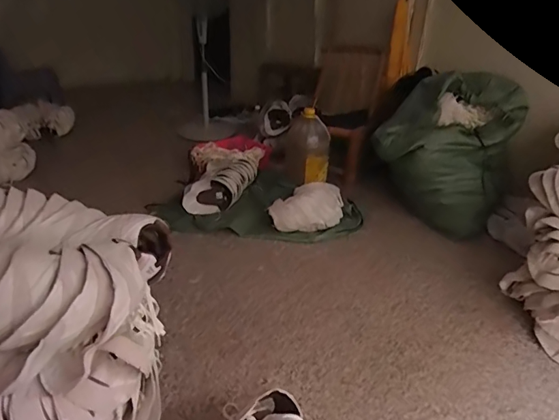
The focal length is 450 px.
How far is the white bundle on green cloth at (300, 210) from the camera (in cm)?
166.0
